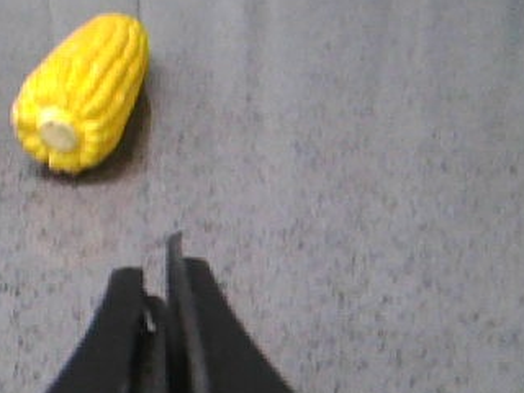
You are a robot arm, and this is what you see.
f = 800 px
> Suppose someone pokes the corn so it slides right in the picture; does it go toward the centre or away from the centre of the frame?
Toward the centre
> Pushing the corn from its left side in the image, would it travel toward the middle or the edge of the photo?
The middle
